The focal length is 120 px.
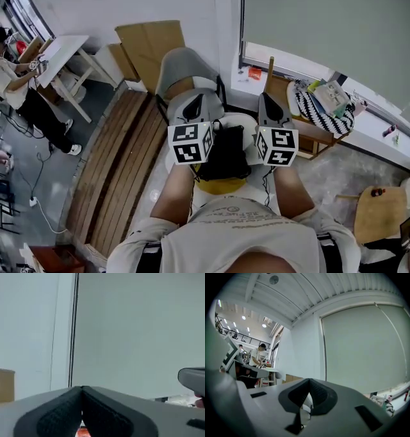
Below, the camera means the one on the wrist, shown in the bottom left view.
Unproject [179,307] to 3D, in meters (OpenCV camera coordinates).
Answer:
(0.806, -0.443, 1.093)

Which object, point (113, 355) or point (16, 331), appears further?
point (113, 355)

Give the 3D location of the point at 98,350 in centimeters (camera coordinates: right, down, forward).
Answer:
(-3.1, -3.4, 98.0)

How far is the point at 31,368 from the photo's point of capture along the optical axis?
71.3 centimetres

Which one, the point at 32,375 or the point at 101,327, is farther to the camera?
the point at 101,327

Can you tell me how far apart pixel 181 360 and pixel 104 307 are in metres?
0.930

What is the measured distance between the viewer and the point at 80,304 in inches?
35.87

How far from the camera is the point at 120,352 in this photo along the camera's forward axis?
1017 mm

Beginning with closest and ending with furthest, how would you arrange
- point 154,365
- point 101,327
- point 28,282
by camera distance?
point 28,282
point 101,327
point 154,365

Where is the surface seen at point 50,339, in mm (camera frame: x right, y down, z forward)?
(-335, -92, 715)

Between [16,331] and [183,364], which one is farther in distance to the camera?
[183,364]

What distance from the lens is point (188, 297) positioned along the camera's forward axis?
110.8cm

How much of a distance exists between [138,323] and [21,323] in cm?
94.5

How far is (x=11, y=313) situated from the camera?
647 millimetres

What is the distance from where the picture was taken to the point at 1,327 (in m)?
0.642

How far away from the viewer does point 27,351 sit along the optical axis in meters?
0.698

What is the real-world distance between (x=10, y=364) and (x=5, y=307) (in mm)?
424

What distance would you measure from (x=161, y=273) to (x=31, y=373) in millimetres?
1494

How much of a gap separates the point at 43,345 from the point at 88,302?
51.4 centimetres

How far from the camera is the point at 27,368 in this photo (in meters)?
0.709

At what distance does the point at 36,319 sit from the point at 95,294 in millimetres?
544

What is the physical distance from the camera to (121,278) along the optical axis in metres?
0.952

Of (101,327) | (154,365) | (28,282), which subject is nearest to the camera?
(28,282)
